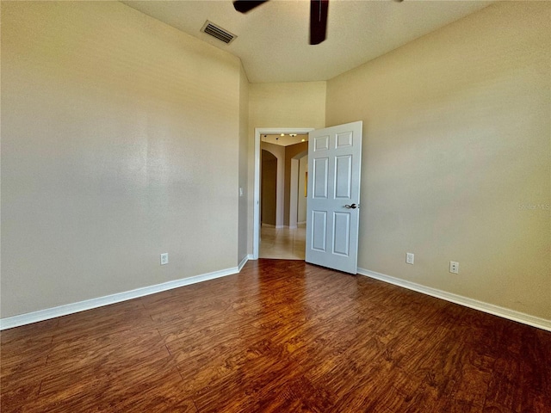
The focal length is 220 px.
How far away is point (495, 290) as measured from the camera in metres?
2.03

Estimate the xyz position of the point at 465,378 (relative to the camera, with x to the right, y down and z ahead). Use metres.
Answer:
(1.10, 1.00, 1.29)

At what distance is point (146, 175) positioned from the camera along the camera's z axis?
7.39 feet

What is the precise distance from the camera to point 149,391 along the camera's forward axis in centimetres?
118

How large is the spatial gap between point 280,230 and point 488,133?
5.29 m

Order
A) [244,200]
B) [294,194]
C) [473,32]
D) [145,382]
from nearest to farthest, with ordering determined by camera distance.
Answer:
1. [145,382]
2. [473,32]
3. [244,200]
4. [294,194]

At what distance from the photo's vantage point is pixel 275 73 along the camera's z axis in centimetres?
325

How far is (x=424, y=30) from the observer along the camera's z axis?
235 centimetres

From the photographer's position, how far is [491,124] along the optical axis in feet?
6.64

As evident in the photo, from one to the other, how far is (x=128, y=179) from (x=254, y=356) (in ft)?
6.29

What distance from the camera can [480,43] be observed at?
207cm

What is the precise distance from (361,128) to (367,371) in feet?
8.47

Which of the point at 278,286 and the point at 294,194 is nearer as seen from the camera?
the point at 278,286

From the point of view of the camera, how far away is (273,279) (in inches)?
110

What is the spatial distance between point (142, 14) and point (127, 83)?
713 millimetres

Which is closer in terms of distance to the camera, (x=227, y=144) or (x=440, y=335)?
(x=440, y=335)

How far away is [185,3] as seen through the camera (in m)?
2.03

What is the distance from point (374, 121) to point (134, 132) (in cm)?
280

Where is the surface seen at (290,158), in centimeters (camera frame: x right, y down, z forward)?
(48, -153, 710)

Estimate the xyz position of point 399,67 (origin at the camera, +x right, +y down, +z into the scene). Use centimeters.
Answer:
(148, -166, 265)

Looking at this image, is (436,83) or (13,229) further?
(436,83)

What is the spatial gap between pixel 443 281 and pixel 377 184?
4.24 ft

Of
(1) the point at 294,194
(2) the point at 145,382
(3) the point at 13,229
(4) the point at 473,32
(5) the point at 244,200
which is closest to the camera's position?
(2) the point at 145,382
